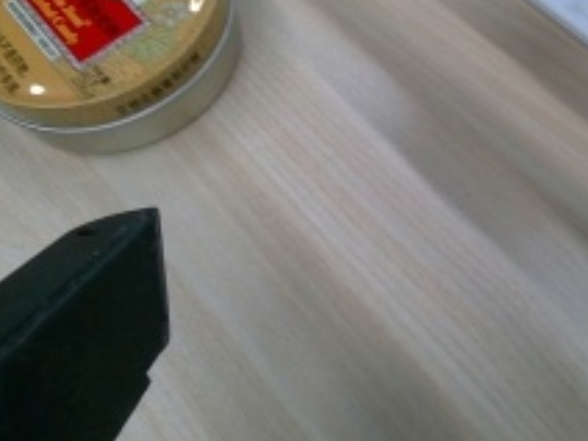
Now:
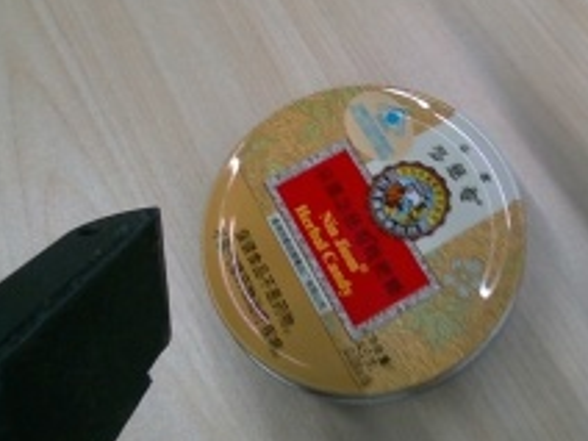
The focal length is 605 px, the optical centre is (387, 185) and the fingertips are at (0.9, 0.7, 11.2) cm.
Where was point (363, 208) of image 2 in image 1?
out of view
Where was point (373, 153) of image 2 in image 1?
out of view
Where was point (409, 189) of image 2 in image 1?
out of view
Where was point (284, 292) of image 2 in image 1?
[19, 50]
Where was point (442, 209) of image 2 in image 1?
out of view
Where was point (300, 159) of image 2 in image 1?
out of view
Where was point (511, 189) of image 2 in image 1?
out of view
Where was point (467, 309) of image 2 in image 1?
[173, 33]
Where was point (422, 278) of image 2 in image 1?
[136, 20]
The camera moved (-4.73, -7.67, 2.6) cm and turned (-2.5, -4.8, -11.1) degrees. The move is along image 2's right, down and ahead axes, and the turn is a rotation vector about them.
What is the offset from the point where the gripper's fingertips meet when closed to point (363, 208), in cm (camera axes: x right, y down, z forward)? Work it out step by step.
In image 1: out of view, so can't triangulate
Depth by eye ≈ 13.2 cm
Right of the camera = (x - centre x) × depth / focal length = (363 - 387) × 13.2 / 605 = -0.5 cm
Down from the camera = (y - centre y) × depth / focal length = (208 - 185) × 13.2 / 605 = 0.5 cm
Offset = (right, down, depth) - fingertips = (-0.5, 0.5, 13.2) - (0.9, 0.7, 11.2) = (-1.4, -0.2, 2.0) cm
Between the fingers? no
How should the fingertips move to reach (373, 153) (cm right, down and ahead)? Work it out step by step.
In image 1: out of view, so can't triangulate
Depth by eye ≈ 13.6 cm
Right of the camera = (x - centre x) × depth / focal length = (373 - 387) × 13.6 / 605 = -0.3 cm
Down from the camera = (y - centre y) × depth / focal length = (153 - 185) × 13.6 / 605 = -0.7 cm
Offset = (right, down, depth) - fingertips = (-0.3, -0.7, 13.6) - (0.9, 0.7, 11.2) = (-1.2, -1.4, 2.4) cm
Between the fingers? no
